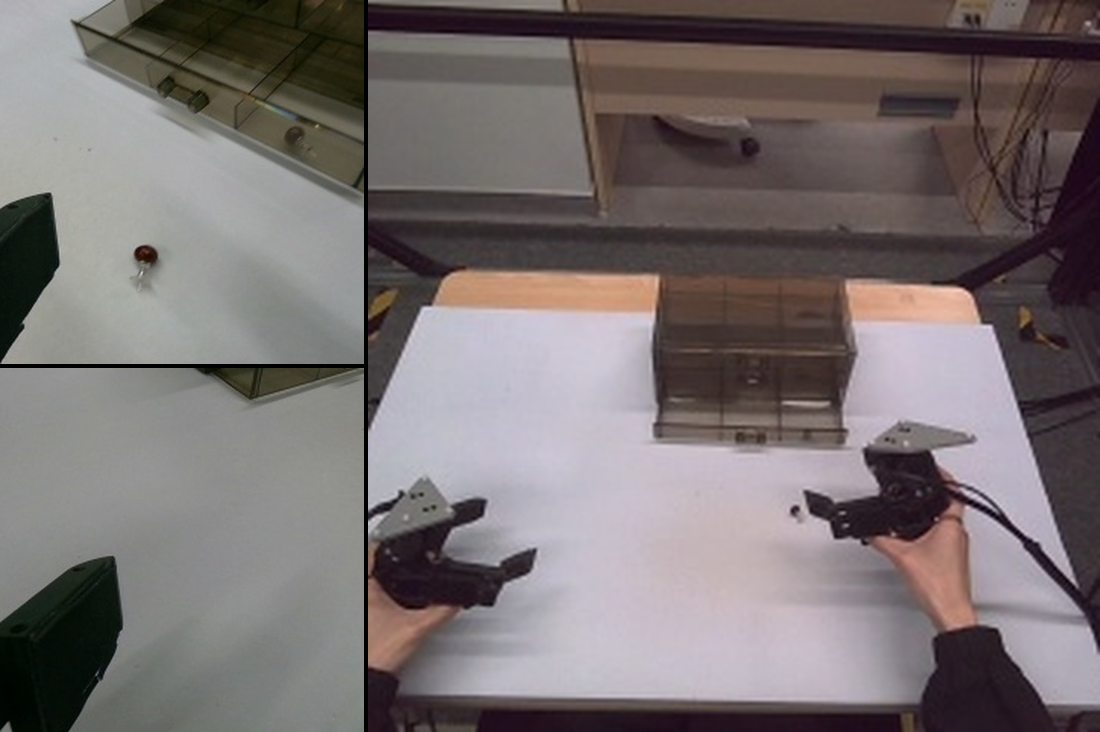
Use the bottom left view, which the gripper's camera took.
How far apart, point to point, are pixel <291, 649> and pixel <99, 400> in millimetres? 210 mm.
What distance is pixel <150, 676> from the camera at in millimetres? 120 mm.
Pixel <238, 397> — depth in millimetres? 253 mm.
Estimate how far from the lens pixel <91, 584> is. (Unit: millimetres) 81 mm.
